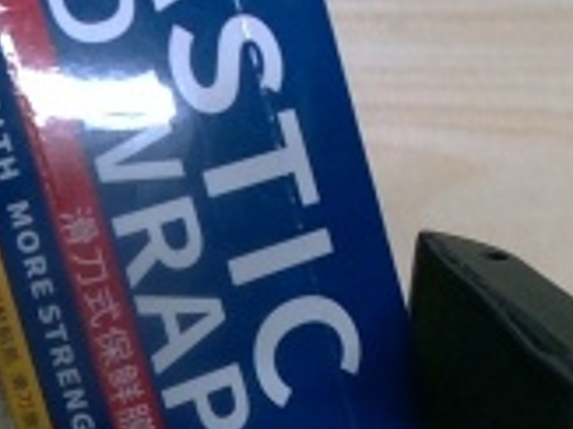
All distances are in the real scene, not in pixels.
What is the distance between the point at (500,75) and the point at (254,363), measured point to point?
A string stretched from the point at (500,75) to the point at (254,363) would measure 10.7 centimeters.
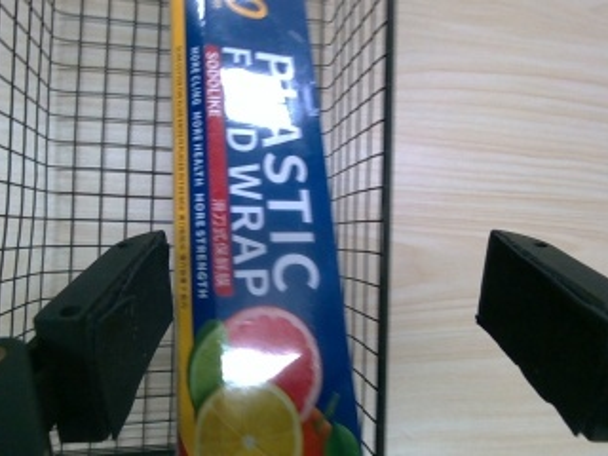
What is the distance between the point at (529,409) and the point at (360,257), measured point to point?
A string stretched from the point at (529,409) to the point at (360,257) would measure 15.2 centimeters.
